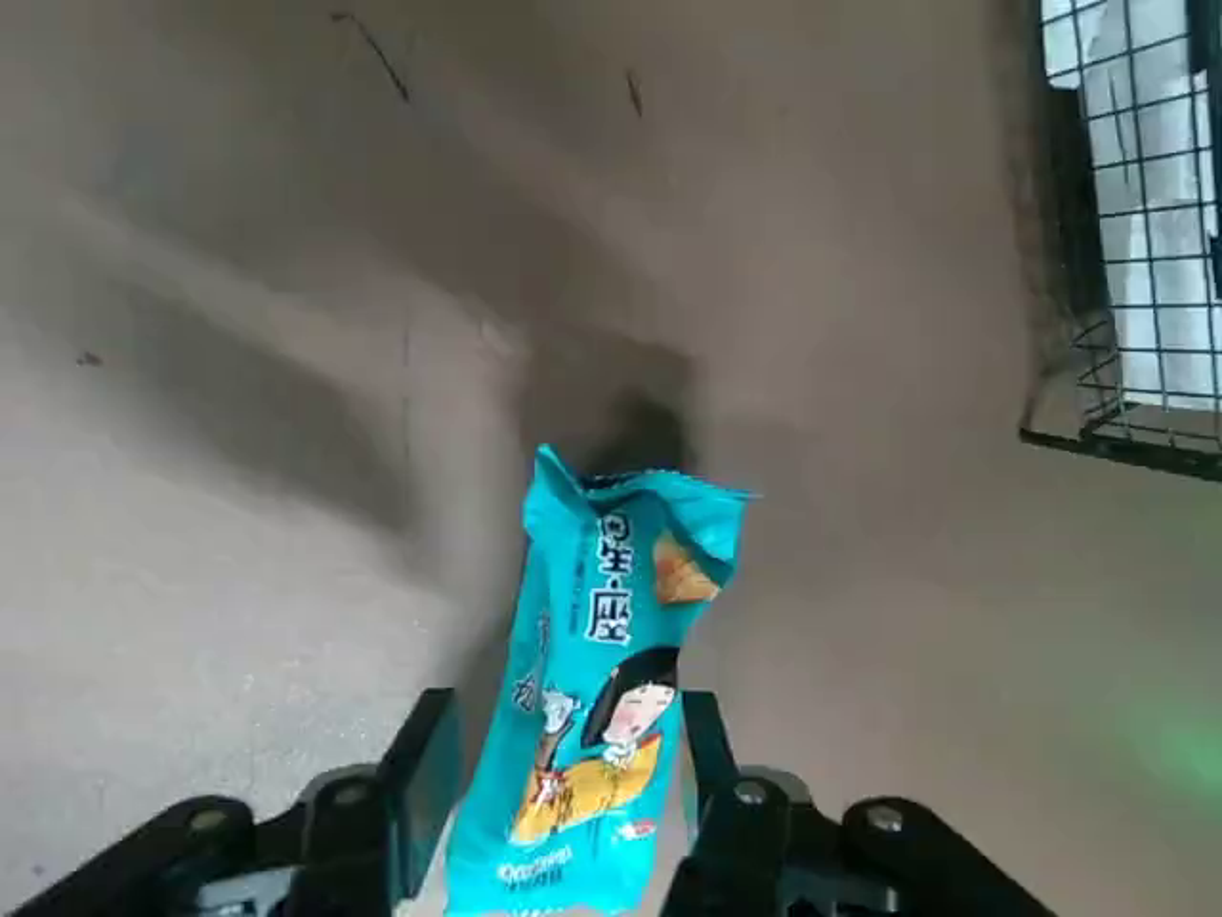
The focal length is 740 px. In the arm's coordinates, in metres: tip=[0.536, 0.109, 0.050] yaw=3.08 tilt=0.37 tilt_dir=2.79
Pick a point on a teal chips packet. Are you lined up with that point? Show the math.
Teal chips packet: pixel (594, 669)
Going straight down, the gripper lands at: (566, 709)
Gap right in the image ≈ 0.008 m
Gap up in the image ≈ 0.007 m
Image right, in the arm's axes = (cos(yaw), sin(yaw)) = (cos(3.08), sin(3.08)) = (-0.998, 0.062)
Image up, in the arm's axes = (-sin(yaw), cos(yaw)) = (-0.062, -0.998)
Move = gap right · image right + gap up · image up = 0.008 · (-0.998, 0.062) + 0.007 · (-0.062, -0.998) = (-0.008, -0.006) m
New position = tip + move = (0.536, 0.109) + (-0.008, -0.006) = (0.528, 0.103) m
Distance to move = √((-0.008)² + (-0.006)²) = 0.010 m
Lined up (within 0.02 m)? 0.010 < 0.02, so yes
